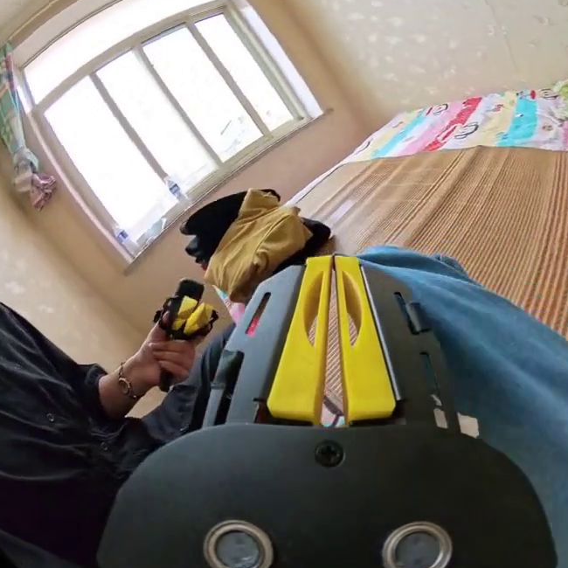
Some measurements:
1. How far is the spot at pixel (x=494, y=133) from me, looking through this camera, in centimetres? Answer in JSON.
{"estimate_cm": 49.8}
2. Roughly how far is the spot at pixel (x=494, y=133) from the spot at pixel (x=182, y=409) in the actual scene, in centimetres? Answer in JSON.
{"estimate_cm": 117.7}
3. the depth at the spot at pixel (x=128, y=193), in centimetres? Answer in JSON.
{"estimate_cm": 134.4}
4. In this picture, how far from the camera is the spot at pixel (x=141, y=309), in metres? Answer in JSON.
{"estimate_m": 1.447}
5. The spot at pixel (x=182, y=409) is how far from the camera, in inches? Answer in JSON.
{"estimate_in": 19.5}
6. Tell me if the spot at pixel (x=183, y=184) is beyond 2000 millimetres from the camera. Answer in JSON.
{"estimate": false}
